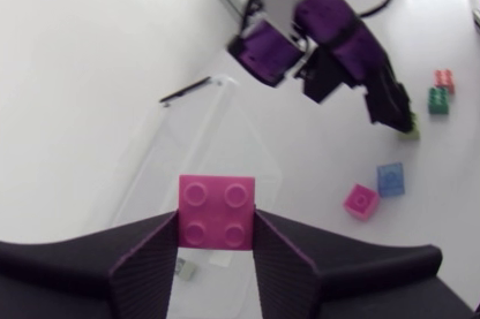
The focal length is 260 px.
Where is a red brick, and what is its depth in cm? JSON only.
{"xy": [216, 210], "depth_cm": 10.5}
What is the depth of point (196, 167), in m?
0.233
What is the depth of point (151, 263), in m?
0.067
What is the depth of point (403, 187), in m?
0.227
